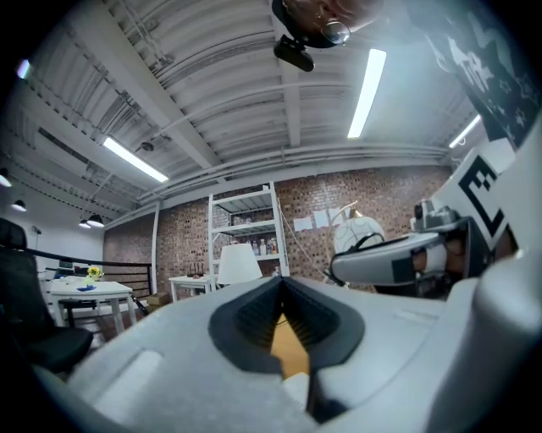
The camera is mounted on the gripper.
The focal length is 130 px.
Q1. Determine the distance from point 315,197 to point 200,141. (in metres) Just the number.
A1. 2.01

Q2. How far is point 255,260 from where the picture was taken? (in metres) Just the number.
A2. 0.56

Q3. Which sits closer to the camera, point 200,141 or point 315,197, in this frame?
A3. point 200,141

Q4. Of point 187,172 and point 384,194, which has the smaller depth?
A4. point 384,194

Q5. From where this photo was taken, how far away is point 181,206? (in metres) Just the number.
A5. 2.39

